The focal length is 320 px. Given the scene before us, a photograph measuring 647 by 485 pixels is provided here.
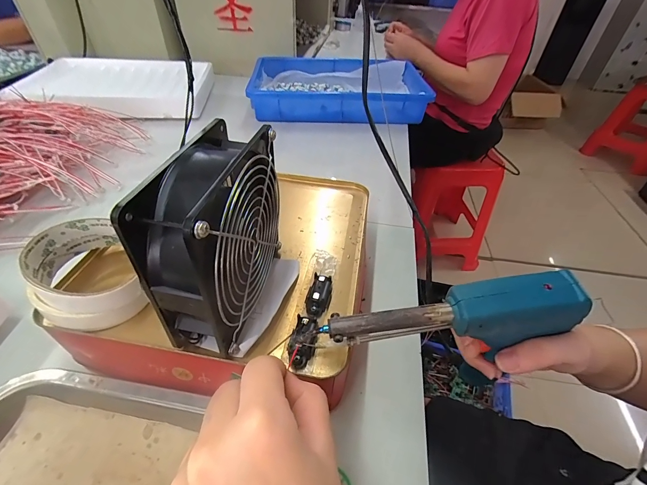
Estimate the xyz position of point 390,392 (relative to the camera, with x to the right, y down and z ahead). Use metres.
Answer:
(0.057, 0.126, 0.269)

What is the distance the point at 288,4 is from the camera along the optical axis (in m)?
0.689

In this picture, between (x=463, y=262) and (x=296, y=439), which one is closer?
(x=296, y=439)

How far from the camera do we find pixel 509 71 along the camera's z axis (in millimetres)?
916

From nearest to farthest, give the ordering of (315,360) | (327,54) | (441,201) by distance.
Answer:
(315,360)
(327,54)
(441,201)

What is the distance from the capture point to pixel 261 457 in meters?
0.120

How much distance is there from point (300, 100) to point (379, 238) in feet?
1.123

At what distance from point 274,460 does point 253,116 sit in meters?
0.632

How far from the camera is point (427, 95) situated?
61.9 cm

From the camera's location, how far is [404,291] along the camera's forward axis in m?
0.445

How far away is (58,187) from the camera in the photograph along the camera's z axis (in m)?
0.414

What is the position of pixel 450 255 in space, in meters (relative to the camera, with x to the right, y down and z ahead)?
(0.545, 0.054, 1.373)

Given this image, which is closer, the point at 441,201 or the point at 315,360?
the point at 315,360

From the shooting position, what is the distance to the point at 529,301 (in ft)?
0.639

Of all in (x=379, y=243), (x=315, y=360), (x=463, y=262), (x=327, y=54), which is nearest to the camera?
(x=315, y=360)

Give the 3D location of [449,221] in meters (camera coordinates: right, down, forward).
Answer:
(0.636, -0.104, 1.615)

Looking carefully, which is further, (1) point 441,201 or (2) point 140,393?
(1) point 441,201

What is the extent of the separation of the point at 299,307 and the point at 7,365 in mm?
270

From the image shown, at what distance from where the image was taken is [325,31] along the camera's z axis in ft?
3.832

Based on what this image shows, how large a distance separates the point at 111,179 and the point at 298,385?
0.447 metres

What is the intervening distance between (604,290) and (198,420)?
182.8 cm

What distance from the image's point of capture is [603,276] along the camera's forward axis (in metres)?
1.437

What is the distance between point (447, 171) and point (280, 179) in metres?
0.914
